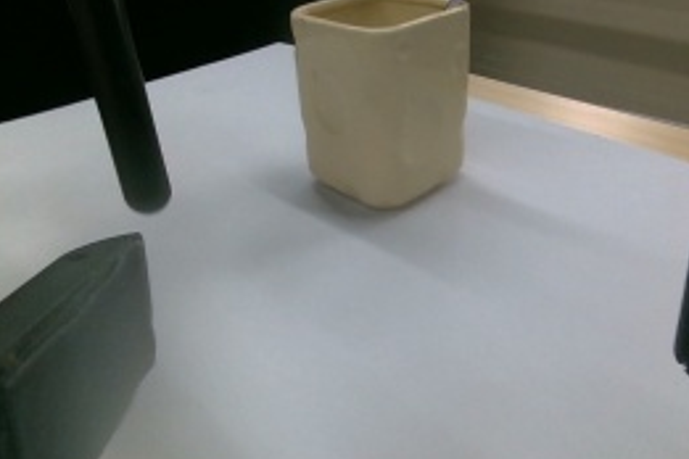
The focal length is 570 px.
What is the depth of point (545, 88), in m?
1.57
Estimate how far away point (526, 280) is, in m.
0.28
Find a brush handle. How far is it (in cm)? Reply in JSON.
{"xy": [120, 101], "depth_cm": 17.9}
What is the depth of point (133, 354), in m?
0.09
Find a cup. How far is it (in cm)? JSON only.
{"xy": [381, 101], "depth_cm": 29.7}
